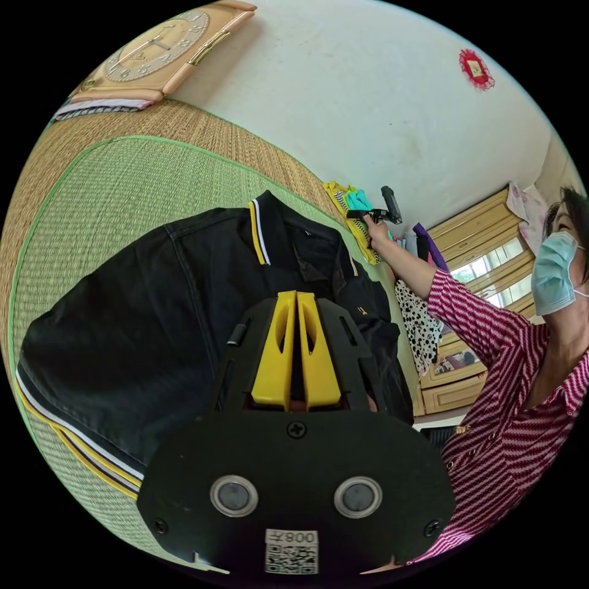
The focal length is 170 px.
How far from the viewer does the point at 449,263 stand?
142.4cm

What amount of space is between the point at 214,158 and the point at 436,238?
86.46 inches

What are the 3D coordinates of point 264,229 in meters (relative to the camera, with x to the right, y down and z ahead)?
(-0.055, -0.110, 0.260)

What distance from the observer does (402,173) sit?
2.589ft

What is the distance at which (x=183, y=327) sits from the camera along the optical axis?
0.489 ft

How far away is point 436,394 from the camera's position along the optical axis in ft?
4.624

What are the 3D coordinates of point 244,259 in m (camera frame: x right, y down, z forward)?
(-0.074, -0.055, 0.227)

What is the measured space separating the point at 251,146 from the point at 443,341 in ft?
7.428

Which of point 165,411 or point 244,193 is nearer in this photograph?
point 165,411

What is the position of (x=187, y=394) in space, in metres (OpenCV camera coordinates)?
(-0.104, 0.090, 0.127)

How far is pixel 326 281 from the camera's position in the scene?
34.0 centimetres

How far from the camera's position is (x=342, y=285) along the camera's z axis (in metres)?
0.394

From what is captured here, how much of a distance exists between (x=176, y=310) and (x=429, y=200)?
1.800 metres

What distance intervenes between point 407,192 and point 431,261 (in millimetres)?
634

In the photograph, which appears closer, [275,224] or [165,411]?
[165,411]

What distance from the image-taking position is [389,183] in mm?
873

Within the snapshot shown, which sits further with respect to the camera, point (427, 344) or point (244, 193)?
point (427, 344)

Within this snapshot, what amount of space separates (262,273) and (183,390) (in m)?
0.177

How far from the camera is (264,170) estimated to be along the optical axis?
40.2 centimetres

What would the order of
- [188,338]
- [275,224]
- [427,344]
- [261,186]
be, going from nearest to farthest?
[188,338], [275,224], [261,186], [427,344]

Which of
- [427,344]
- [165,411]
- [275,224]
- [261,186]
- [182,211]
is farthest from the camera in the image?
[427,344]

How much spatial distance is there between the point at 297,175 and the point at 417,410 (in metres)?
2.475

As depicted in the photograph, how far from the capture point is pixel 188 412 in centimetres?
11.9
